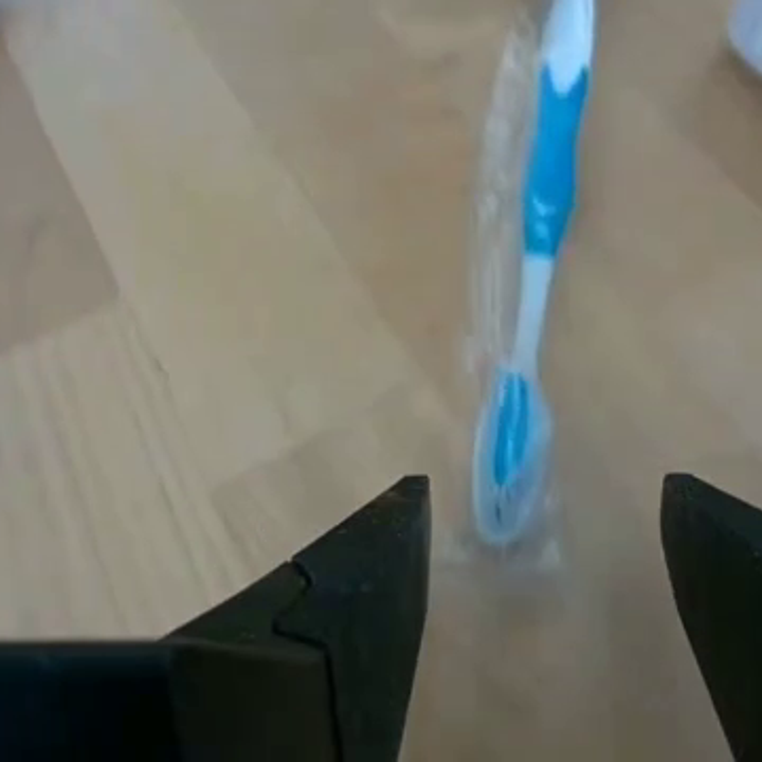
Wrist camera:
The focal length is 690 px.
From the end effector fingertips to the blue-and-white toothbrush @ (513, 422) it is 2.6 centimetres.
